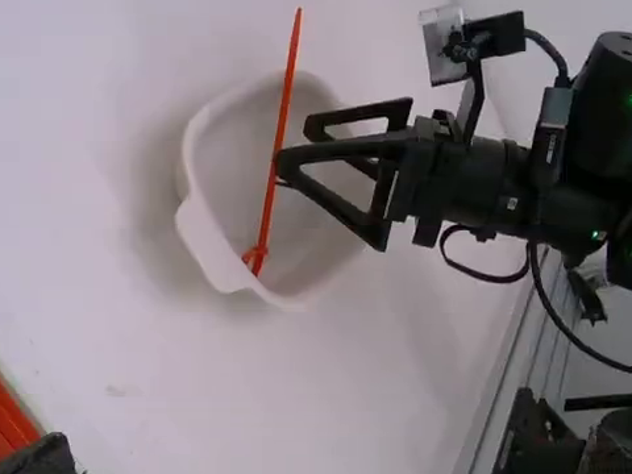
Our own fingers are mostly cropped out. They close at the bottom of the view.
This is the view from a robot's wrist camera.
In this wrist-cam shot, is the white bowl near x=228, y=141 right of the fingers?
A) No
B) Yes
A

